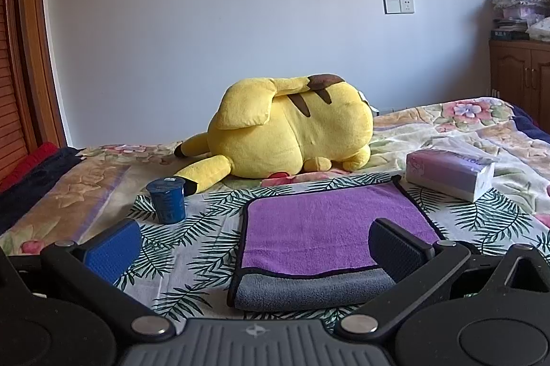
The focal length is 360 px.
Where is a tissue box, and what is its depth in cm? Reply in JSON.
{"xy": [448, 173], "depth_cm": 55.2}
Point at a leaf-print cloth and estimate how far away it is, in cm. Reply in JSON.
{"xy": [196, 238], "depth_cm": 53.8}
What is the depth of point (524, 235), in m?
0.396
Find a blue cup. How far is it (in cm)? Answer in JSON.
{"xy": [167, 200], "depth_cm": 57.4}
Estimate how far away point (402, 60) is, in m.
1.751
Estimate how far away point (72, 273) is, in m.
0.077
